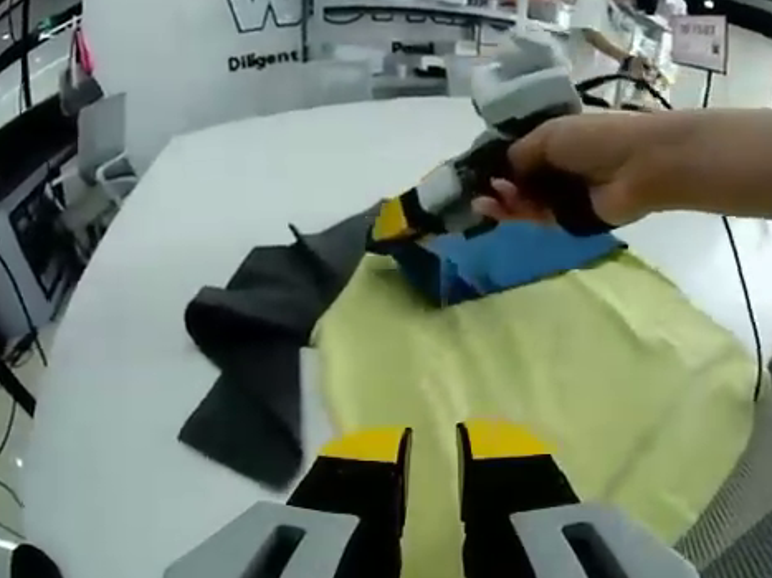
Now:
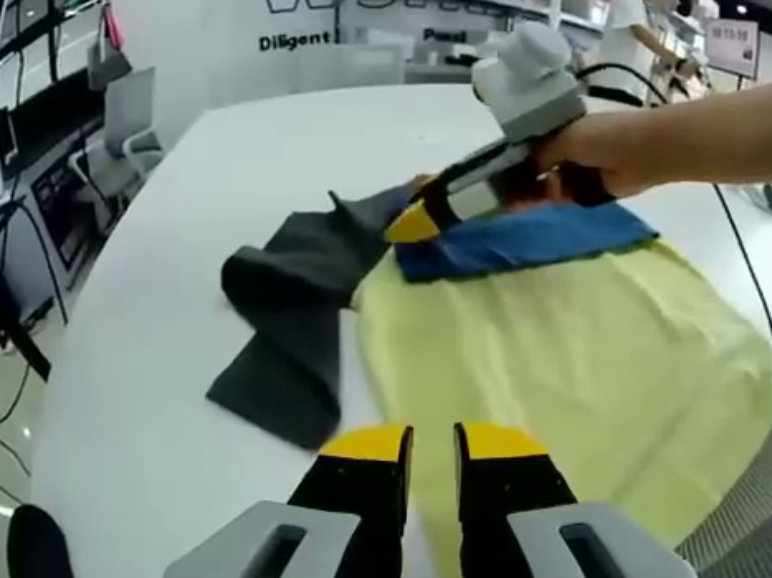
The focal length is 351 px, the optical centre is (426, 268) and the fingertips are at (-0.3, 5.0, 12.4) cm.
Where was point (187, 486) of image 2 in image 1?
[166, 524]
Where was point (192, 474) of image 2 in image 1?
[169, 513]
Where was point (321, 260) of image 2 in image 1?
[281, 297]
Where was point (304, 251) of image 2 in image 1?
[265, 288]
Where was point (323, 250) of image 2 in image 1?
[283, 286]
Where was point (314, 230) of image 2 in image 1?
[275, 265]
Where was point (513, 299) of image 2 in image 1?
[474, 325]
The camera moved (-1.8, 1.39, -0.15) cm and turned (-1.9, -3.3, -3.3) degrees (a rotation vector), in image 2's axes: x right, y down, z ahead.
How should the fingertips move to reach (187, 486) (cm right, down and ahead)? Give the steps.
In image 1: (166, 524)
Lens distortion: too large to triangulate
Estimated depth: about 13.3 cm
Right of the camera: about -13.4 cm
Down from the camera: about 12.2 cm
Offset = (right, down, depth) - fingertips = (-13.4, 12.2, 13.3) - (-0.3, 5.0, 12.4) = (-13.1, 7.2, 0.9) cm
Would closing now pinch that exact spot? no
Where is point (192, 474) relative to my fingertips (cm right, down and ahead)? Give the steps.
In image 1: (169, 513)
Lens distortion: too large to triangulate
Estimated depth: about 13.9 cm
Right of the camera: about -13.2 cm
Down from the camera: about 11.6 cm
Offset = (right, down, depth) - fingertips = (-13.2, 11.6, 13.9) - (-0.3, 5.0, 12.4) = (-12.9, 6.6, 1.5) cm
Would closing now pinch that exact spot? no
